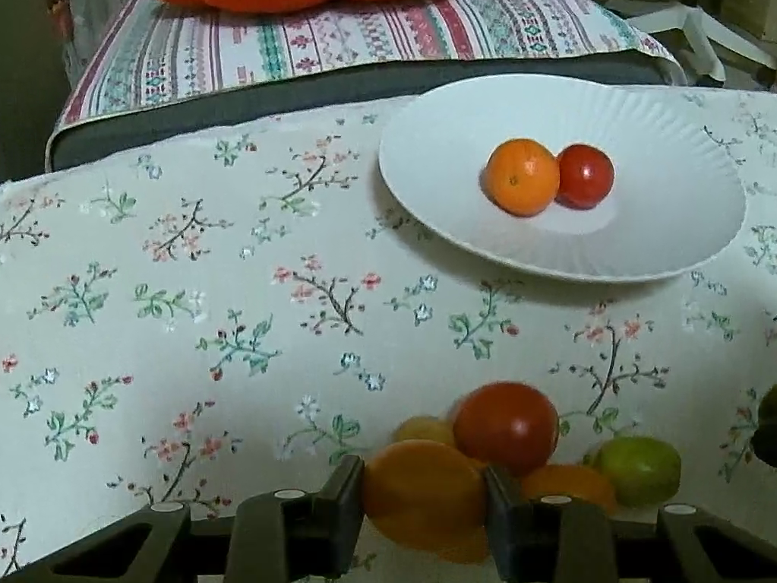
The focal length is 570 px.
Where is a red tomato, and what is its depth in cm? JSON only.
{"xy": [506, 427], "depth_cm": 20.0}
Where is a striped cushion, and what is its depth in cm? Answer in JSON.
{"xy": [361, 42], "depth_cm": 39.3}
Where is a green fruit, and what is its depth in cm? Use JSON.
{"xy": [639, 468], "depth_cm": 19.6}
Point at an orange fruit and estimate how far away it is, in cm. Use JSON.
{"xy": [424, 493], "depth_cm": 14.0}
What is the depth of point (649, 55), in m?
0.436
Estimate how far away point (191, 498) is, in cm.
20.8
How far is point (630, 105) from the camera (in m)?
0.348
